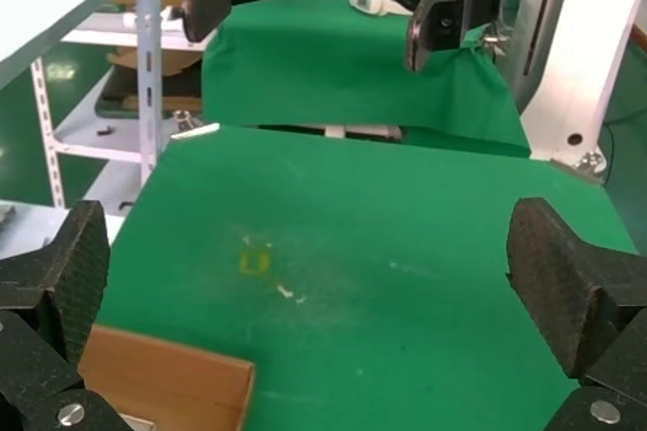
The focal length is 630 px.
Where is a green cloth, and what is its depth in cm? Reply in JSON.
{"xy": [301, 67], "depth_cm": 136.9}
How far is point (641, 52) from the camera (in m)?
3.613
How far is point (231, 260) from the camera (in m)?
0.692
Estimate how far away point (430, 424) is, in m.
0.533
